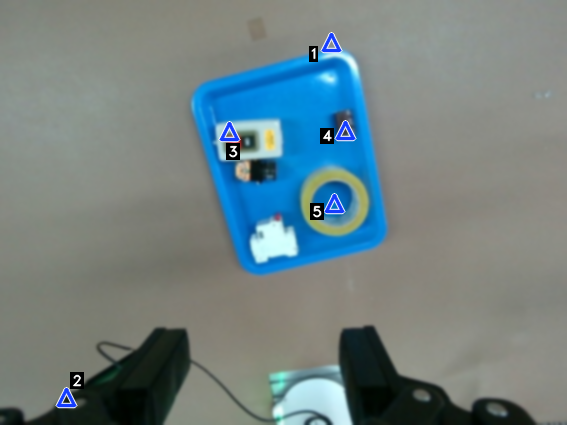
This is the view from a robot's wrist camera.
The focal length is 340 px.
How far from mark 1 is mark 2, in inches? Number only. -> 21.9
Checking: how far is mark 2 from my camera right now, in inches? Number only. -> 4.5
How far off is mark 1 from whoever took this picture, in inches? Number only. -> 21.0
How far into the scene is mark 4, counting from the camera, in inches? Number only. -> 21.5
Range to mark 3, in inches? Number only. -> 20.4
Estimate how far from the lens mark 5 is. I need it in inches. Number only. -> 24.0
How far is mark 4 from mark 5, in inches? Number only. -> 5.1
